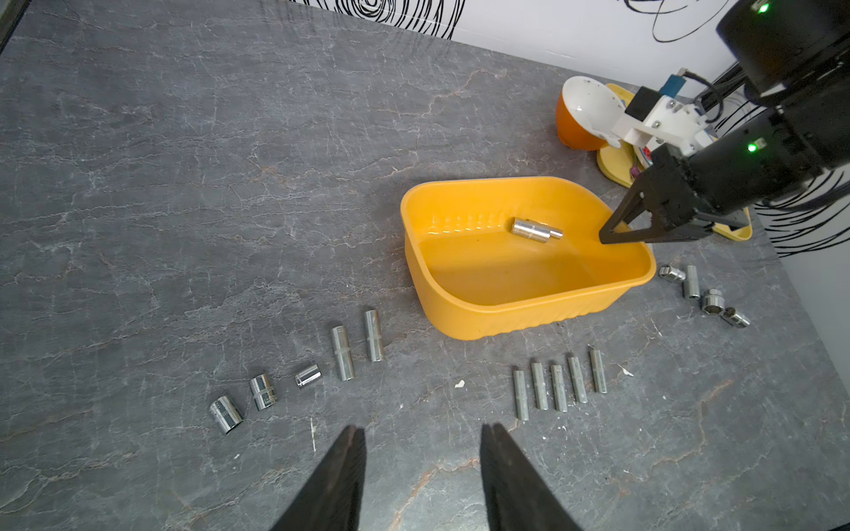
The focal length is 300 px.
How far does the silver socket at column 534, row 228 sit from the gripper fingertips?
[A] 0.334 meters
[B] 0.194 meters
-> [A]
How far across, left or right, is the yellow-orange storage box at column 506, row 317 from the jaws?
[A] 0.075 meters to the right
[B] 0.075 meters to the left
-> [A]
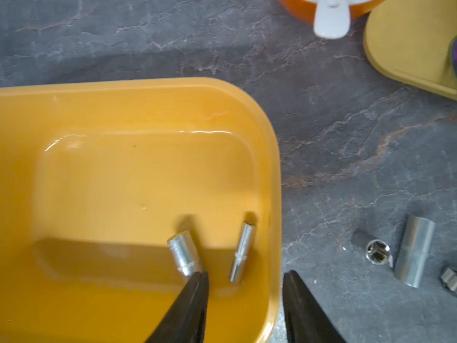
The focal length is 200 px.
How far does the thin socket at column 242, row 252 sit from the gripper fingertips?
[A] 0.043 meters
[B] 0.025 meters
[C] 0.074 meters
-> [C]
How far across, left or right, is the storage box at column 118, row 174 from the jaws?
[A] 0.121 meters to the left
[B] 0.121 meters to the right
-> [A]
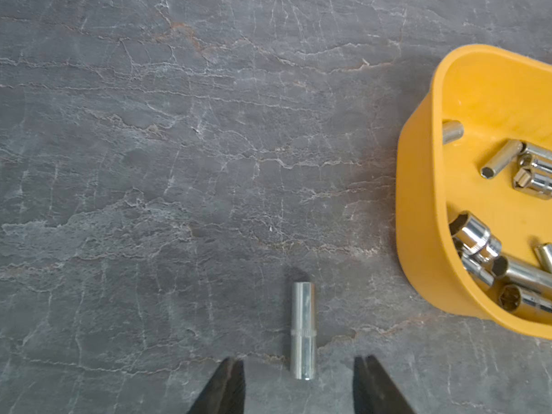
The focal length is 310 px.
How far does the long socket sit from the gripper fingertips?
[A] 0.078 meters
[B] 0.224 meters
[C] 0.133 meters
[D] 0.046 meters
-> [A]
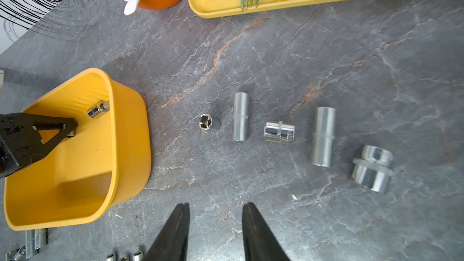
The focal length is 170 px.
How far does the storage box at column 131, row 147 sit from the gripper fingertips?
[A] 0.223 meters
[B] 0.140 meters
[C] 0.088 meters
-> [B]
